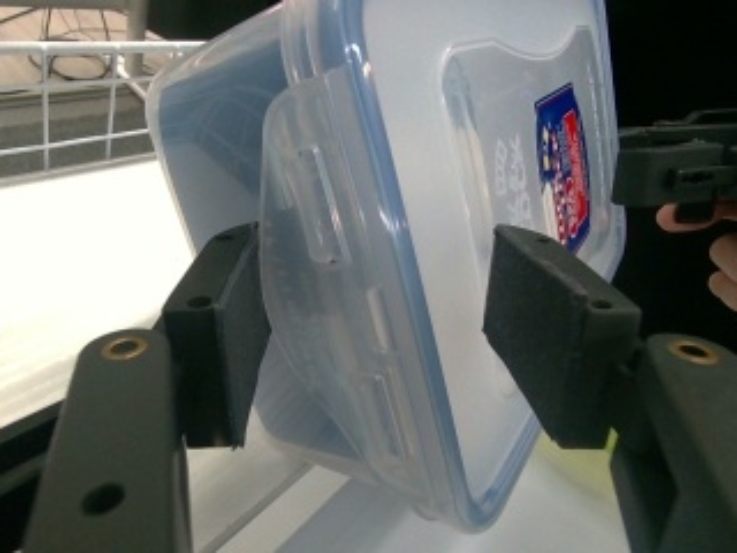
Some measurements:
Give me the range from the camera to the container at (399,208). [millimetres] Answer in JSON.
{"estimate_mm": 113}
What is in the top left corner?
It is a white wire rack or basket, with a floor and cables visible beyond it.
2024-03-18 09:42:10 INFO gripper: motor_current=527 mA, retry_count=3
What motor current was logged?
527 mA
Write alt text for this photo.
A robot gripper's black jaws straddle the edge of a tilted clear plastic food container.
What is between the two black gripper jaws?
The edge of a clear plastic container
